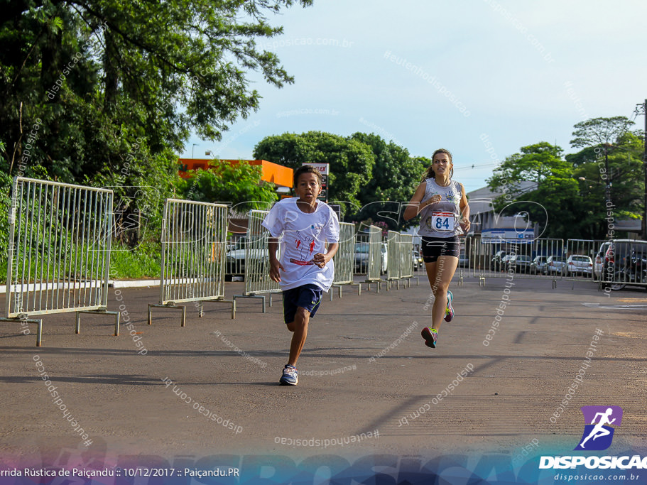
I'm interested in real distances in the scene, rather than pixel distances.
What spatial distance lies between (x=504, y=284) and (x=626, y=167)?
28.9 m

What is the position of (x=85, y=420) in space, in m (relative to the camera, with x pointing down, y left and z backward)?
(1.09, 1.45, -4.39)

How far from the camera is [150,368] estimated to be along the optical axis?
6329mm

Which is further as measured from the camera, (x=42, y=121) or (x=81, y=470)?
(x=42, y=121)

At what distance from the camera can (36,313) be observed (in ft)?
26.3

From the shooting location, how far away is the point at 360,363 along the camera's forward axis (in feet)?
22.7

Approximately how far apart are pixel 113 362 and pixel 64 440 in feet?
9.06

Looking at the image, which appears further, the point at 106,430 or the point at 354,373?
the point at 354,373

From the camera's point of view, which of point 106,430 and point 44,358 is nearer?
point 106,430

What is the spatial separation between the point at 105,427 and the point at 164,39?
1708cm

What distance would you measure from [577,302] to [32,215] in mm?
13331

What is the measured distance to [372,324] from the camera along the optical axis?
1078 cm

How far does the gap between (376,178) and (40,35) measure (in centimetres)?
3519

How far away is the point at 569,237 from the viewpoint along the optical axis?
160 ft

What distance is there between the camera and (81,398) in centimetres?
501

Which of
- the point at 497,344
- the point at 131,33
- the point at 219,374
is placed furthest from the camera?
the point at 131,33

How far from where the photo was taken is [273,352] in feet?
24.8

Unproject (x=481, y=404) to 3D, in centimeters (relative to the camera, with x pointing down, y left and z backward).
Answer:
(115, -112, -515)

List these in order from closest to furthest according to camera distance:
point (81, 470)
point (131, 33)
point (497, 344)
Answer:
point (81, 470) → point (497, 344) → point (131, 33)

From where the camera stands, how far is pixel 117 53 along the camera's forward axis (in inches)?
783

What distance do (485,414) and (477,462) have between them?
115 centimetres

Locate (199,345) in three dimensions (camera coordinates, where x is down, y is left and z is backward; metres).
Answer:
(1.14, 1.37, -7.95)

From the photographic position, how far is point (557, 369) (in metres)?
6.84
